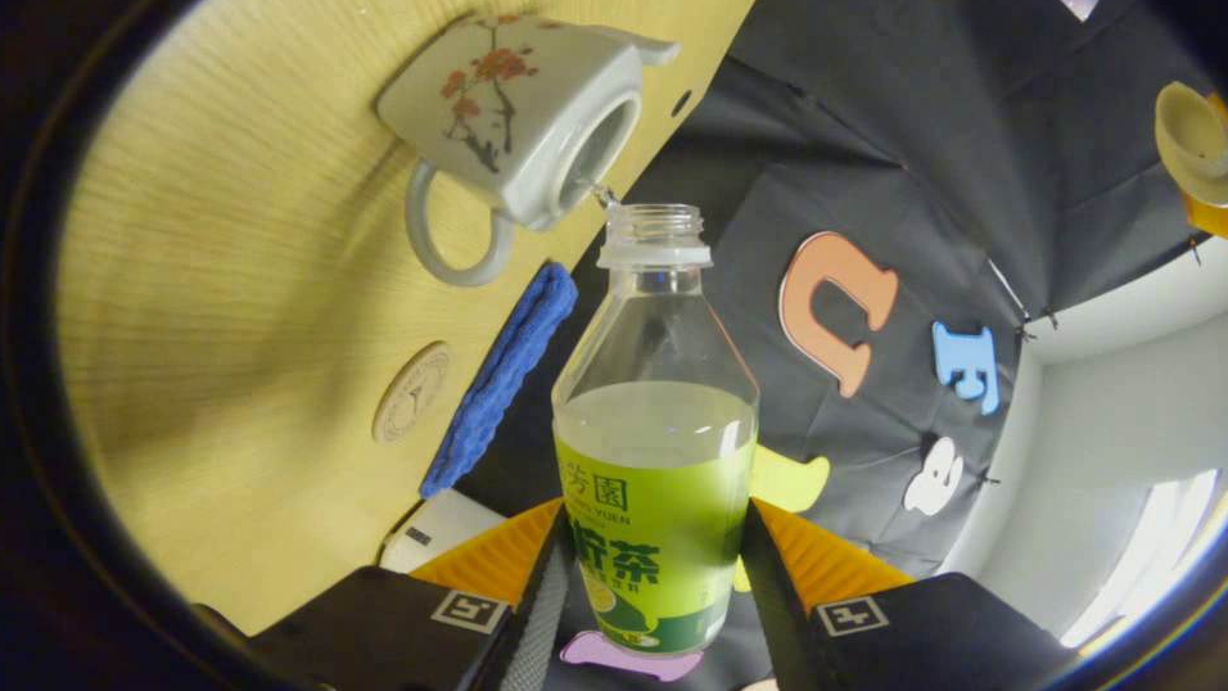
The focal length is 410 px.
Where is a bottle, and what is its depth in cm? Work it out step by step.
Position in the image: (654, 388)
Opposite edges: (554, 427), (757, 431)
Span in pixels = sqrt((757 - 554)^2 + (431 - 427)^2) = 203 px
Physical span ≈ 5.6 cm
Distance from the camera = focal length * physical span / span in pixels = 410 * 5.6 / 203 = 11.3 cm
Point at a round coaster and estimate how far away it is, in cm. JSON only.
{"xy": [420, 379], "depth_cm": 26.6}
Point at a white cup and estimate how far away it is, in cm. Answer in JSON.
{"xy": [511, 105], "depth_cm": 8.7}
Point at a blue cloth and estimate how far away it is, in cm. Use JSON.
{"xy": [551, 292], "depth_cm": 49.6}
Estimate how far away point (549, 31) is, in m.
0.089
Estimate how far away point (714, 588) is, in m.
0.113
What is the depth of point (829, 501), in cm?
77.2
